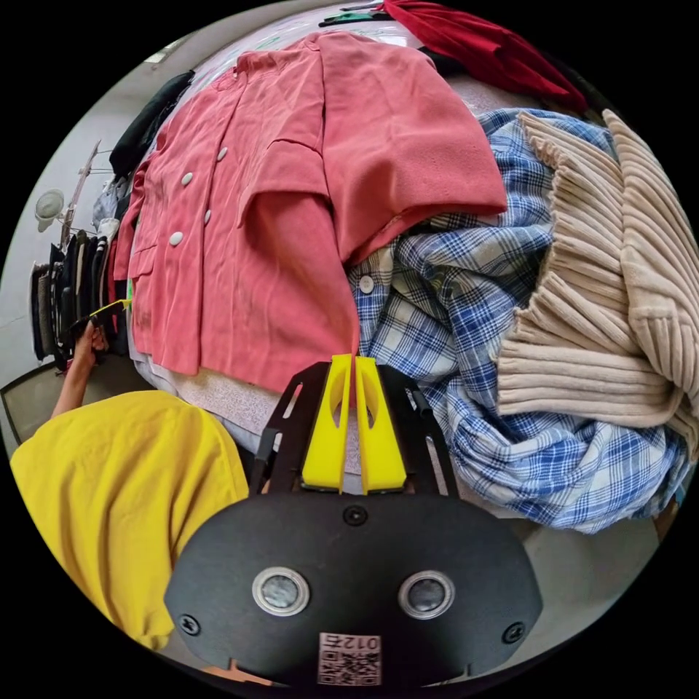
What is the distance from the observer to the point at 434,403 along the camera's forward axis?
0.512ft

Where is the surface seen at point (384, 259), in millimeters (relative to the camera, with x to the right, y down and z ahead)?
(22, -64, 125)

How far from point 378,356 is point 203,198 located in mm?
314

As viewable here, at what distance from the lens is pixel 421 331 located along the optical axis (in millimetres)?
142

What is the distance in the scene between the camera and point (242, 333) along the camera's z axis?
0.196 meters

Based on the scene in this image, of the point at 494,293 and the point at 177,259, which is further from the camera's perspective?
the point at 177,259

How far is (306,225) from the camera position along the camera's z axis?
128 mm

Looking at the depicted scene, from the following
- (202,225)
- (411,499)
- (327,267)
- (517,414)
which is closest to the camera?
(411,499)

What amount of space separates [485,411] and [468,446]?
34mm

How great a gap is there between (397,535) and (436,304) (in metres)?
0.132

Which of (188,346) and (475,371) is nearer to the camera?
(475,371)

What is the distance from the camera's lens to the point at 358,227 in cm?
11.9

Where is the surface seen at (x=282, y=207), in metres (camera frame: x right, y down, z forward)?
(-0.051, -0.112, 0.125)

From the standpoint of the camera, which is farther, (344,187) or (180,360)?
(180,360)

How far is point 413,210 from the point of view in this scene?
3.81 inches

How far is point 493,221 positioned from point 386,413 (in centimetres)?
11.6

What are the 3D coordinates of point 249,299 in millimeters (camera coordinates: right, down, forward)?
(-98, -55, 177)

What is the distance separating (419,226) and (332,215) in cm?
6.6

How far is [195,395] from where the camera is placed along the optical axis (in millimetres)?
249

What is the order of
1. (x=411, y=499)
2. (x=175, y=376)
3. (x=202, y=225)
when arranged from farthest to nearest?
1. (x=175, y=376)
2. (x=202, y=225)
3. (x=411, y=499)

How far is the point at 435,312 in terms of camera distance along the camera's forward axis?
0.134 meters

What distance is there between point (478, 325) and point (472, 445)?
7.0 cm

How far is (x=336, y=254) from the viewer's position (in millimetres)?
135
